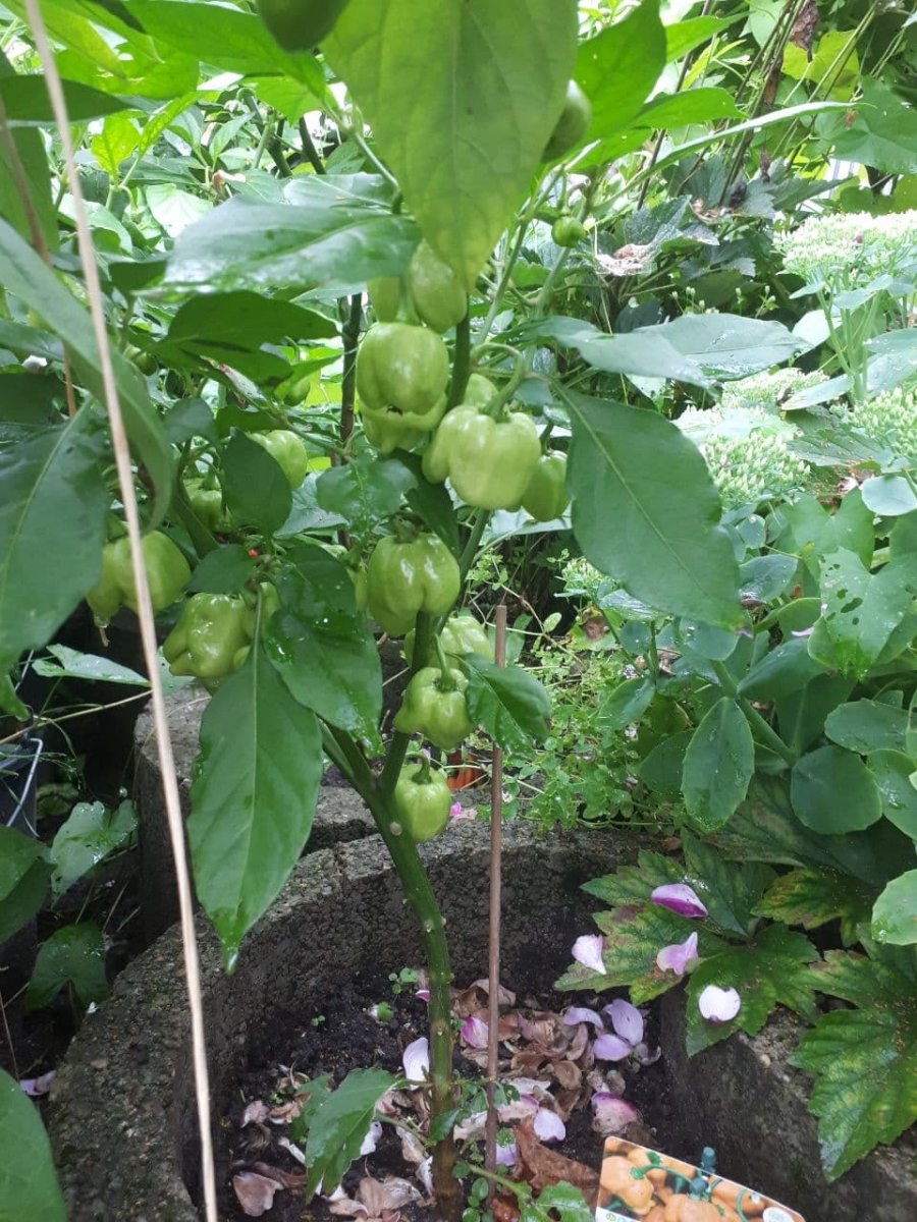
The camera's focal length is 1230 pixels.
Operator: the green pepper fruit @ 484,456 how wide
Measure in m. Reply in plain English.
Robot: Measured across, the green pepper fruit @ 484,456 comes to 0.040 meters.
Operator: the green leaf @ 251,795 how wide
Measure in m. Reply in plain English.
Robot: Measured across, the green leaf @ 251,795 comes to 0.045 meters.
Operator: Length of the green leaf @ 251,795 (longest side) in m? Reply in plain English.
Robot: In the real world, the longest dimension of the green leaf @ 251,795 is about 0.114 meters.
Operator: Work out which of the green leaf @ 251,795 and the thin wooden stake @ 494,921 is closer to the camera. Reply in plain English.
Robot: Between the green leaf @ 251,795 and the thin wooden stake @ 494,921, the lens is nearest to the green leaf.
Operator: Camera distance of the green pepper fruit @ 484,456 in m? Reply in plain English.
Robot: From the viewpoint of this photo, the green pepper fruit @ 484,456 is 0.439 meters away.
